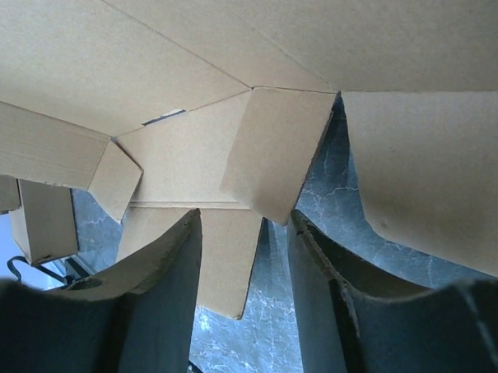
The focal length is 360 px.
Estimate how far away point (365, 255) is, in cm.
14.7
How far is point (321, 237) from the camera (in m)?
0.109
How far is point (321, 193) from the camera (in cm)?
16.0
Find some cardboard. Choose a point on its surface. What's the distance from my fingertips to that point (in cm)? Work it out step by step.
Where the fingertips would meet: at (243, 217), depth ≈ 15.0 cm
Cardboard: at (476, 161), depth ≈ 10.8 cm
Ahead = object depth - fingertip depth = 10.8 - 15.0 = -4.2 cm
Right of the fingertips ≈ 7.2 cm
Down from the fingertips ≈ -2.2 cm
Straight-line distance = √(ahead² + right² + down²) = √((-4.2)² + 7.2² + (-2.2)²) = 8.6 cm
